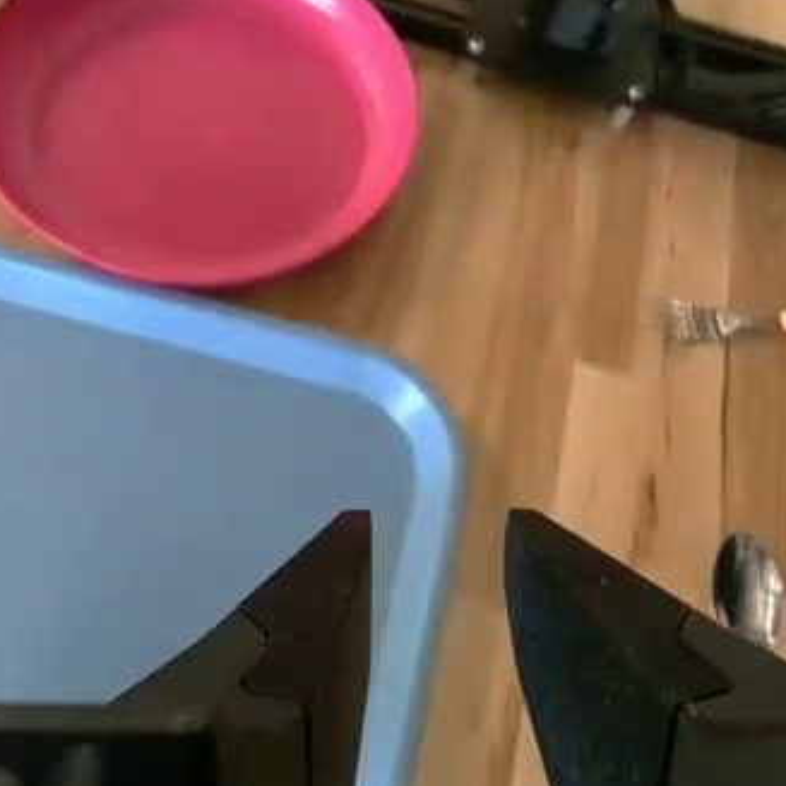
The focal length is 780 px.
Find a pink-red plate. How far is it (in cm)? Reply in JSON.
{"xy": [191, 102], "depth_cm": 47.6}
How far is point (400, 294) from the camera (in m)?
0.448
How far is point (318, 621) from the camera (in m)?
0.071
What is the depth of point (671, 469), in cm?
42.9
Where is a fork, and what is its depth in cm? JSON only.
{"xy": [698, 323], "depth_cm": 47.0}
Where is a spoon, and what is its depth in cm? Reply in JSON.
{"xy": [746, 575], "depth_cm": 39.1}
